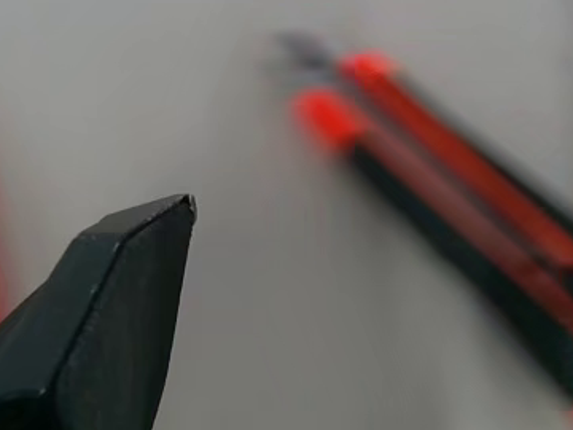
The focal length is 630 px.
**Depth reading at the surface at (307, 145)? Roughly is fine. Reply in plain English.**
I'd estimate 7 in.

**What's the distance from my viewpoint to the surface at (414, 120)? Roughly is fine. Reply in plain English.**
The camera is 7 in from the surface at (414, 120).

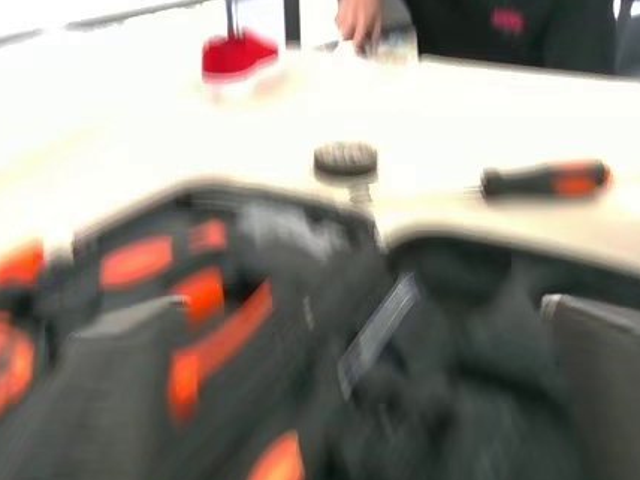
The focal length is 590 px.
**Depth reading at the surface at (335, 242)? Roughly is fine. Reply in plain English.**
I'd estimate 13 in.

**What's the distance from my viewpoint to the surface at (213, 263)? Roughly is fine. Reply in plain English.**
The camera is 12 in from the surface at (213, 263).

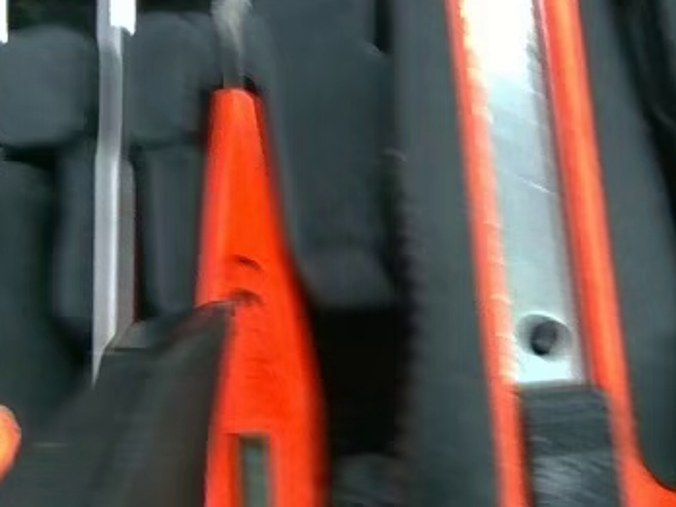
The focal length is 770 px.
**Depth reading at the surface at (28, 195)? Roughly is fine. Reply in plain English.**
I'd estimate 5 in.

**What's the distance from my viewpoint to the surface at (675, 236)? Roughly is fine. Reply in plain English.**
The camera is 4 in from the surface at (675, 236).

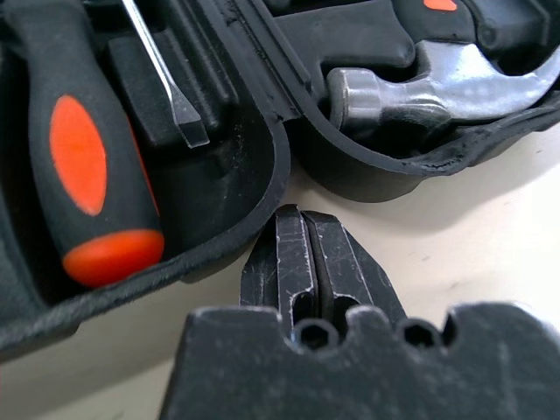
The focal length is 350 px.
**Depth reading at the surface at (394, 245)? Roughly is fine. Reply in plain English.**
I'd estimate 4 in.

**What's the distance from my viewpoint to the surface at (24, 292)? Roughly is fine. Reply in plain English.**
The camera is 3 in from the surface at (24, 292).

